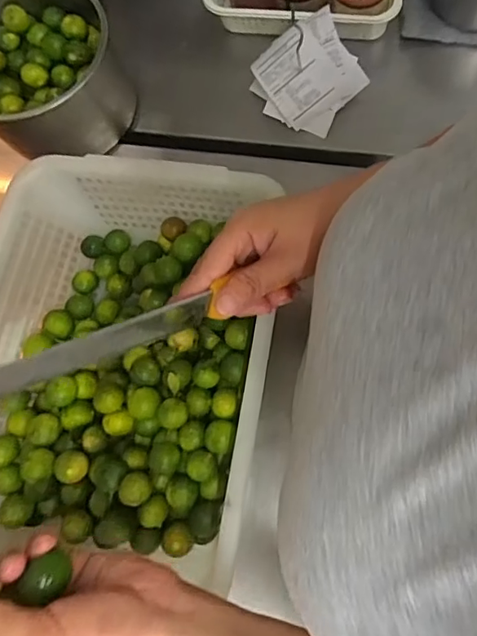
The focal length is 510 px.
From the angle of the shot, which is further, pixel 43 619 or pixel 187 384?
pixel 187 384

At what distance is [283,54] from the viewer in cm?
53.6

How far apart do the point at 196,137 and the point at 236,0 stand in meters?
0.167

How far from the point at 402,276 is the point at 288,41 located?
41.9cm

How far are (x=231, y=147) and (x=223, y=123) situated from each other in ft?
0.122

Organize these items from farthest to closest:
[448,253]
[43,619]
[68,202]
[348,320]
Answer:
[68,202] > [43,619] > [348,320] > [448,253]

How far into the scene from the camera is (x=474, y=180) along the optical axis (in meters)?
0.215

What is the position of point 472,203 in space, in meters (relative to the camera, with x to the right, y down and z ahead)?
(0.107, -0.052, 0.212)

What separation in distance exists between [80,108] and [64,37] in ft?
0.248

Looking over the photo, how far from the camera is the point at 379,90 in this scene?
2.012 feet

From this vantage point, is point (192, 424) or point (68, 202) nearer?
point (192, 424)

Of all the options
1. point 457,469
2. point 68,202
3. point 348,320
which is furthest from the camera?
point 68,202

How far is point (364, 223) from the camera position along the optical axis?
25.8 cm

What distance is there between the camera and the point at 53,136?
55.2 cm

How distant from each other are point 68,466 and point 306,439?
0.954 feet

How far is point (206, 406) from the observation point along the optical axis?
1.508 ft

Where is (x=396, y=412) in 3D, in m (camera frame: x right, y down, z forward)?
(0.066, 0.037, 0.205)

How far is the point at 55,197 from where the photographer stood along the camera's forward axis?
51.3 cm

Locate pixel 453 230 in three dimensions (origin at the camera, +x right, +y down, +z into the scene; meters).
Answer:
(0.098, -0.040, 0.215)

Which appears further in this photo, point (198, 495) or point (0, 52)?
point (0, 52)

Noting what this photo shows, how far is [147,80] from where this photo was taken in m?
0.778

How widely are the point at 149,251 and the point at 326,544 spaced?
0.362 m

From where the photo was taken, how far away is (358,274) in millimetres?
249
